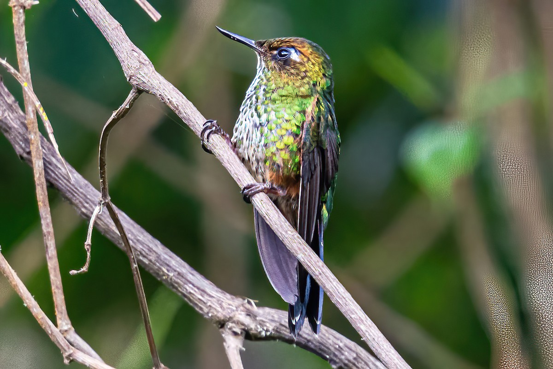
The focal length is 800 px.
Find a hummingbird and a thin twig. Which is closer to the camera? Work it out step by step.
Hummingbird: pixel (289, 160), depth: about 24.3 cm
Thin twig: pixel (89, 239), depth: about 20.1 cm
Comparison: 20.1 < 24.3
Closer: thin twig
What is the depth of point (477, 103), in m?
0.27
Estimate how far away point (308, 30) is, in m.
0.29
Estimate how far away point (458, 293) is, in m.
0.29
